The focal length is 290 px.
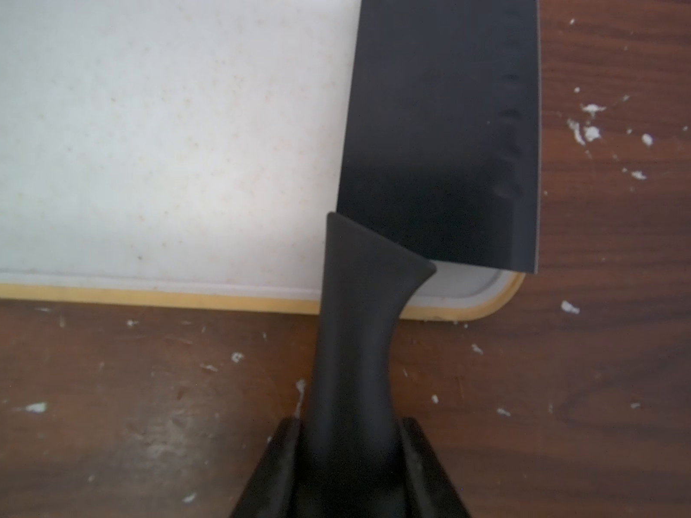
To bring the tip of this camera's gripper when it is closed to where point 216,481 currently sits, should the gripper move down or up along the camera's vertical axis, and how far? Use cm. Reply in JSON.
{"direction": "down", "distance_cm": 2.0}

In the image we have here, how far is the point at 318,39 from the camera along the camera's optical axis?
11.6 cm

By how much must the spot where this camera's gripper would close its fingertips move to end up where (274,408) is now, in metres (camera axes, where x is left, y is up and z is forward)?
(0.022, 0.001, 0.007)

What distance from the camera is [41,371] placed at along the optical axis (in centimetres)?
9.6

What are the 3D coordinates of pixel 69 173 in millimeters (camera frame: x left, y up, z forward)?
(100, 29, 101)

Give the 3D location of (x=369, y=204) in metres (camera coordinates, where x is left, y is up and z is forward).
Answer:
(-0.008, 0.018, 0.105)

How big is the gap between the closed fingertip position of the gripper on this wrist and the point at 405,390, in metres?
0.03

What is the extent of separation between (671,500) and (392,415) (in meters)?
0.12

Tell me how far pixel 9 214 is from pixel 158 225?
0.170 feet

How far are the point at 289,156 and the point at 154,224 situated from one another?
0.177 ft

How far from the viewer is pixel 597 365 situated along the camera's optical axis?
0.378 feet

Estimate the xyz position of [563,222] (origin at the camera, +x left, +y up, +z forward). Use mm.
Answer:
(-87, 13, 120)

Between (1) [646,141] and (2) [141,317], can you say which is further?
(1) [646,141]

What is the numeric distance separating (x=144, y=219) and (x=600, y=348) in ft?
0.58

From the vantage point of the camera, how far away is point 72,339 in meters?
0.10

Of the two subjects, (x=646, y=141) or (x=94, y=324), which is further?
(x=646, y=141)

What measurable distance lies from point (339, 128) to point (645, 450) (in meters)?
0.16

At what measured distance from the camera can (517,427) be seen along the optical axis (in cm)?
11.0

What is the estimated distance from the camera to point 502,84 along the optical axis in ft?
0.38

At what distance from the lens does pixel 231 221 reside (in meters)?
0.10

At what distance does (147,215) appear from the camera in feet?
0.34

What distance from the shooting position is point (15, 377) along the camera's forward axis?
0.10m

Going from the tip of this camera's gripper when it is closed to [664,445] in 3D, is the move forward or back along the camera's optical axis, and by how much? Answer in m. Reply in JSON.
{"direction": "forward", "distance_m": 0.019}
